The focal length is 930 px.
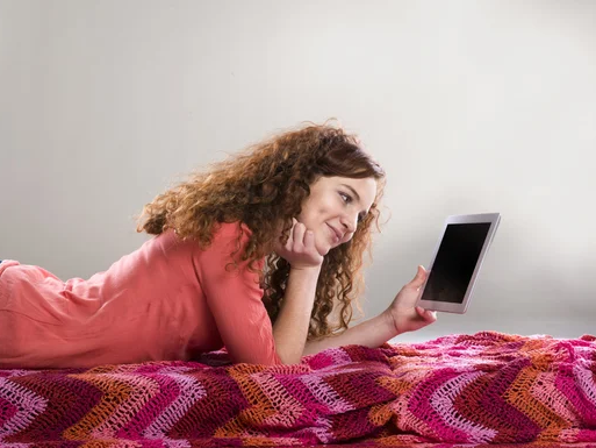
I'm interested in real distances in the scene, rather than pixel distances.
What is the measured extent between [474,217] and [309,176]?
0.48 metres

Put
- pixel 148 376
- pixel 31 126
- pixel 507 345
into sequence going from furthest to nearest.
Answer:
pixel 31 126, pixel 507 345, pixel 148 376

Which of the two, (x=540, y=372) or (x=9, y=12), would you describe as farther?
(x=9, y=12)

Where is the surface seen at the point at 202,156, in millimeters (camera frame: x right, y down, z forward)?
(-440, -311, 4280)

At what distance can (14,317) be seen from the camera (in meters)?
2.14

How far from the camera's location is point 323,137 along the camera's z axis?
242 cm

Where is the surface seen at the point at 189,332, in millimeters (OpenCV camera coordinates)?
(-264, 264, 2266)

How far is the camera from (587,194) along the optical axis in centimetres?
443

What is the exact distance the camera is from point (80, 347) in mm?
2177

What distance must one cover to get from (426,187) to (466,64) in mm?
635

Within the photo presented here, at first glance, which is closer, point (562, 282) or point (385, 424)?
point (385, 424)

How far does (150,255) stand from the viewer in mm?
2241

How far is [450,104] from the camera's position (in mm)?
4405

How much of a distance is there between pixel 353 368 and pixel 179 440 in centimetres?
48

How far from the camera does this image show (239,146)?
168 inches

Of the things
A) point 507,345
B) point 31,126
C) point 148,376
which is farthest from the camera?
point 31,126

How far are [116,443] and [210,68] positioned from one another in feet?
9.05

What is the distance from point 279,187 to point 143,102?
6.88 feet

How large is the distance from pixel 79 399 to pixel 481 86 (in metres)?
3.03

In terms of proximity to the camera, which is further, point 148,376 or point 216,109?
point 216,109

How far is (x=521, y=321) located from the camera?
4025 millimetres

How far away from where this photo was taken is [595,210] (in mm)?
4428

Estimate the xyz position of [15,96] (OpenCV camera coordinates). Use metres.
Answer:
(-1.29, -0.58, 4.23)
